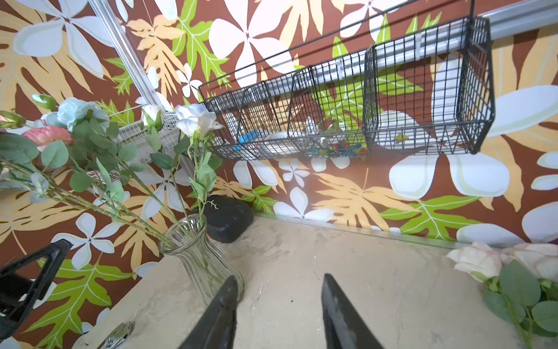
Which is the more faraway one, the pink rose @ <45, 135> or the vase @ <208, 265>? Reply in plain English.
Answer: Of the pink rose @ <45, 135> and the vase @ <208, 265>, the camera is farther from the vase.
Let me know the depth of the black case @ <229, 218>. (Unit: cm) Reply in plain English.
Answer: The depth of the black case @ <229, 218> is 64.1 centimetres.
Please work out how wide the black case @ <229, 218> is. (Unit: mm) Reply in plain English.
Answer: The span of the black case @ <229, 218> from edge to edge is 174 millimetres.
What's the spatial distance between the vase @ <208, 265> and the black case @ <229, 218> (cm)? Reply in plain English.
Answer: The vase @ <208, 265> and the black case @ <229, 218> are 23.7 centimetres apart.
